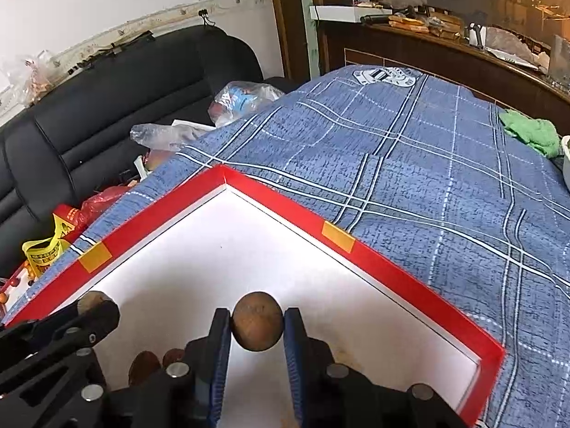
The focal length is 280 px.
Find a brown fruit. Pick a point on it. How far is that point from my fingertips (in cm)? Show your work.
Where the fingertips would meet: at (257, 325), depth ~ 12.9 cm
Brown fruit: at (256, 314), depth ~ 10.8 cm
Forward = object depth - fingertip depth = 10.8 - 12.9 = -2.1 cm
Right of the fingertips ~ 0.0 cm
Down from the fingertips ~ -1.1 cm
Straight-line distance = sqrt(forward**2 + right**2 + down**2) = sqrt((-2.1)**2 + 0.0**2 + (-1.1)**2) = 2.4 cm
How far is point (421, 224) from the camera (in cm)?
20.0
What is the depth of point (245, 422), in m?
0.131
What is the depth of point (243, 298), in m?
0.119
